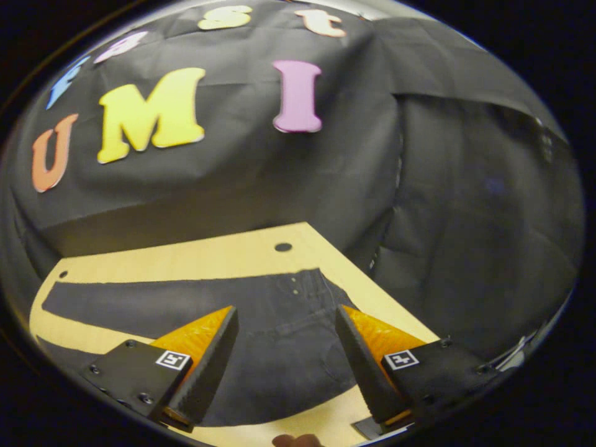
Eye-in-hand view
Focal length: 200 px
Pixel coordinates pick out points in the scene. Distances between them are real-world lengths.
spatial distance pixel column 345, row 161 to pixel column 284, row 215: 13.6 in.
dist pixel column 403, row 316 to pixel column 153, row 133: 33.4 in.
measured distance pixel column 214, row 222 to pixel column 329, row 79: 29.5 in.
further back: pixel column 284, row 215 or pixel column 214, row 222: Pixel column 284, row 215.
